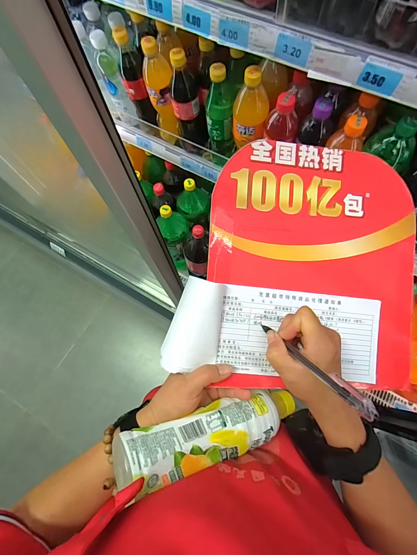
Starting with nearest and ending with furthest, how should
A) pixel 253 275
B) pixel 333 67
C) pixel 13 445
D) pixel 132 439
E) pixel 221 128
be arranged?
pixel 132 439
pixel 253 275
pixel 333 67
pixel 221 128
pixel 13 445

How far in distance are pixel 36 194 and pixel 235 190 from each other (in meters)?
0.859

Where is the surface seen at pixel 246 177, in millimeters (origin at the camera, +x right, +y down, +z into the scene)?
(45, -119, 328)

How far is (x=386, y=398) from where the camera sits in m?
0.873

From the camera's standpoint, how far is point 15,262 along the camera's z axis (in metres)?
1.531

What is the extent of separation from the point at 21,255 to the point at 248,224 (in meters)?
1.625

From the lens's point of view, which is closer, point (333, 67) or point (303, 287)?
point (303, 287)

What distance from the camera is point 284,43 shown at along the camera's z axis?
0.412 metres

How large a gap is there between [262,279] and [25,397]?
1.385 meters

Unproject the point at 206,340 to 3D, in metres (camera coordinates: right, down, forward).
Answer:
(-0.002, 0.071, 0.309)

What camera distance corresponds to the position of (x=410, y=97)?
38.5cm

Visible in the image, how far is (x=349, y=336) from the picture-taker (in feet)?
1.122

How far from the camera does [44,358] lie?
1307 millimetres

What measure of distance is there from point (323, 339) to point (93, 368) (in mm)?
1304

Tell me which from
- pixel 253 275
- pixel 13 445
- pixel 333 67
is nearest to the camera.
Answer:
pixel 253 275

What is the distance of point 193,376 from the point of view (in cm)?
30.1

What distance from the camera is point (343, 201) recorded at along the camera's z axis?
34.4 cm

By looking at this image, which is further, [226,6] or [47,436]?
[47,436]

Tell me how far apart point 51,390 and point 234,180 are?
1.372 metres

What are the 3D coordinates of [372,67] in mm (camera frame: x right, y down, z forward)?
(225, -288, 379)

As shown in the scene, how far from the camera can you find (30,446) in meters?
1.216

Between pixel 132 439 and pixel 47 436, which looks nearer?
pixel 132 439

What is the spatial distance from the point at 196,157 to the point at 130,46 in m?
0.273
